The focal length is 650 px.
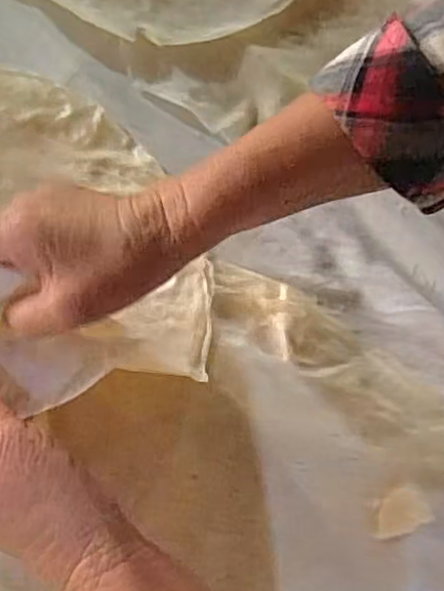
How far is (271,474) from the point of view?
1.416ft

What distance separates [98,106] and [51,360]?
0.822 ft

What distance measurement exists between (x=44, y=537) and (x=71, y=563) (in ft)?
0.052

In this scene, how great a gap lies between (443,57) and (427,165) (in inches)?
1.96

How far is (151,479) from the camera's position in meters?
0.407

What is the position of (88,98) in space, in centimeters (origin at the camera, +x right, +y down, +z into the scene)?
(-10.8, -15.8, 51.1)

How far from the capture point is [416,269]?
0.510 m

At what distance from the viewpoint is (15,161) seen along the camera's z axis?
48.2 cm

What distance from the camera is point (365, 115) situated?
0.313m

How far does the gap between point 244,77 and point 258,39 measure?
3.7 cm

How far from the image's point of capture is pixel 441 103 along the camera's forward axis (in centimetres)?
31.1

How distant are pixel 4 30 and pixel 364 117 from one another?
1.176ft

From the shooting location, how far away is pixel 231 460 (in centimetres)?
42.8

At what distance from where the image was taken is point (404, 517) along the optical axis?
428mm

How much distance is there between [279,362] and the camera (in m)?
0.457

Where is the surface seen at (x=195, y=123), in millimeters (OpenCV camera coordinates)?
(-24, -138, 525)

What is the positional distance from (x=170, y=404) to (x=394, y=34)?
0.817 ft

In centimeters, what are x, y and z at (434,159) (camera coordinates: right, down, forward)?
(9.7, -6.5, 33.2)
